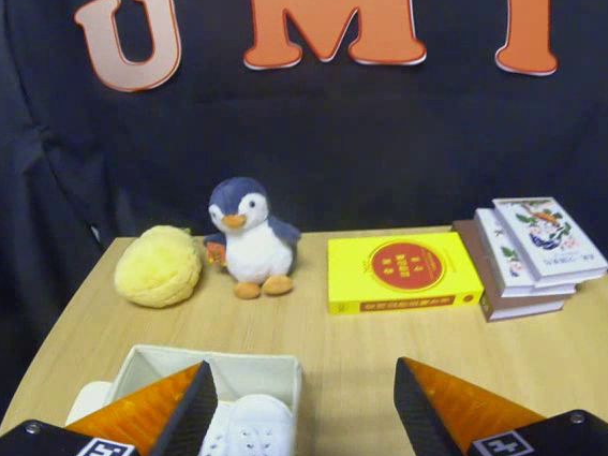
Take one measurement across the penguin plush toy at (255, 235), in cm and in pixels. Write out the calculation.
Actual size: about 12.4 cm
Edge pixels: (223, 256), (281, 220)
Size in the image = sqrt((281 - 223)^2 + (256 - 220)^2) = 68 px
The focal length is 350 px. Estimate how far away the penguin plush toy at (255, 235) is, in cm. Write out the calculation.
Distance = focal length * actual size / size in the image = 350 * 12.4 / 68 = 63.8 cm
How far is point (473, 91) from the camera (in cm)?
64.0
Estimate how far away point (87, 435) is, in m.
0.074
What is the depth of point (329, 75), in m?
0.675
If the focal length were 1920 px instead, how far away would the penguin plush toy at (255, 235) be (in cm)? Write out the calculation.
Distance = focal length * actual size / size in the image = 1920 * 12.4 / 68 = 350.1 cm
